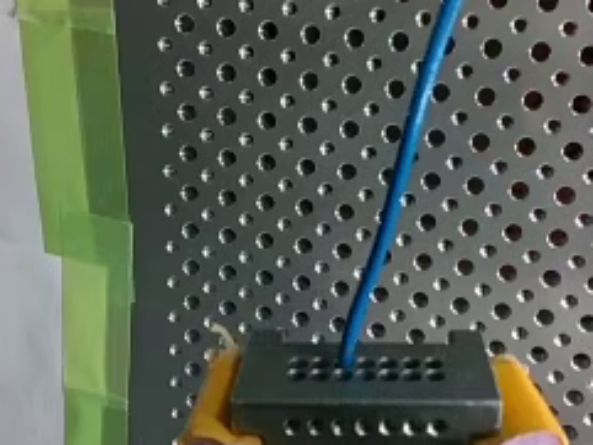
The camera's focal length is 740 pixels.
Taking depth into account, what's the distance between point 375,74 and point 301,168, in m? 0.057 meters
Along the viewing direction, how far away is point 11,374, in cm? 45.2 centimeters
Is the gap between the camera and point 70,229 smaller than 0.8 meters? yes
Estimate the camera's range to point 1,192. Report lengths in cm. 41.2 centimeters
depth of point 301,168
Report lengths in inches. 14.1 inches
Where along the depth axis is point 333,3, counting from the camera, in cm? 33.2 centimeters
